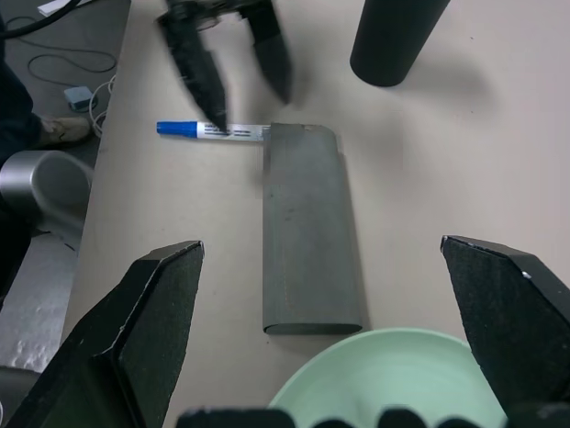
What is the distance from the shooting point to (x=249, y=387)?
19.0cm

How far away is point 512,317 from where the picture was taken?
7.3cm

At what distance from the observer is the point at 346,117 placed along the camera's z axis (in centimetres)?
29.9

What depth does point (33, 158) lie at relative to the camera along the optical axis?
343mm

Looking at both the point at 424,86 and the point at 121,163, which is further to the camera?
the point at 424,86

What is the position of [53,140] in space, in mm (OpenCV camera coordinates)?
(-647, -207, 995)

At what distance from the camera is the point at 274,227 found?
23.1 centimetres

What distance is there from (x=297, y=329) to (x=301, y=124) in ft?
0.50

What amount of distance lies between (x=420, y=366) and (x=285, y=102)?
0.20m

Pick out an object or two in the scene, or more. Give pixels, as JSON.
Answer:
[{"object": "blue-capped marker", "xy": [212, 130]}]

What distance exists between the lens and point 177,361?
83mm

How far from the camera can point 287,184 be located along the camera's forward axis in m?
0.25

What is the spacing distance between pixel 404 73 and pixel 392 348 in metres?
0.24

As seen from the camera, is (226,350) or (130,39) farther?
(130,39)

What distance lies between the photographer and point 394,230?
248mm

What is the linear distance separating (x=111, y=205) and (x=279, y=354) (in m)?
0.14

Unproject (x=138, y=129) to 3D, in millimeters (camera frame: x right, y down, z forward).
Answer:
(-108, -62, 264)

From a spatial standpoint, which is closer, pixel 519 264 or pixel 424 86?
pixel 519 264
